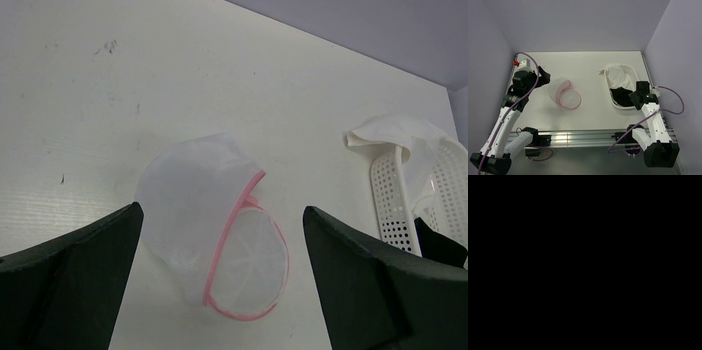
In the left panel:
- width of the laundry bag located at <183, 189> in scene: 18.9 centimetres
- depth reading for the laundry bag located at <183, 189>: 41.6 centimetres
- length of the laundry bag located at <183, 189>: 26.8 centimetres
